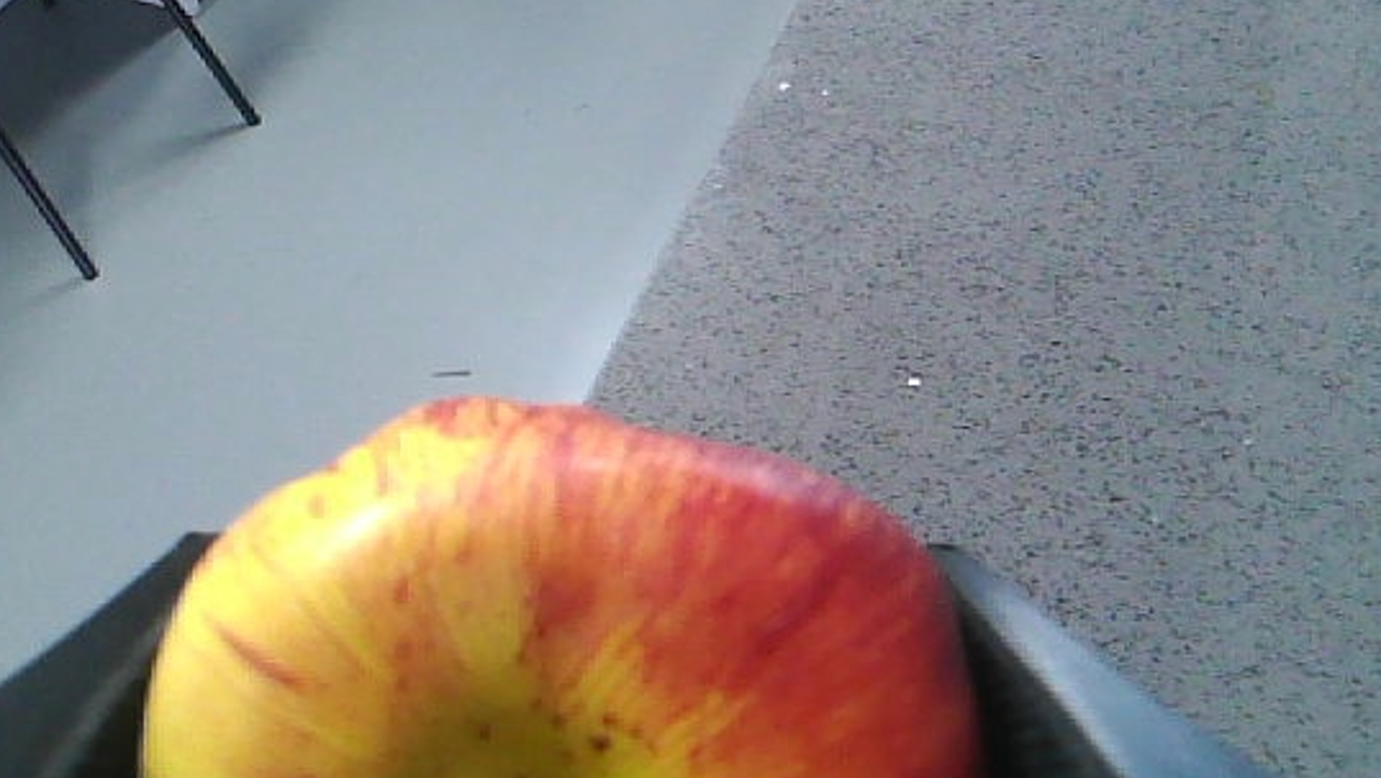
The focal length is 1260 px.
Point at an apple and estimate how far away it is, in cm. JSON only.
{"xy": [560, 712], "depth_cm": 8.8}
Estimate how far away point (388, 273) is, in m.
1.774
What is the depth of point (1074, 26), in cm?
70.4
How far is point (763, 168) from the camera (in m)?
0.646
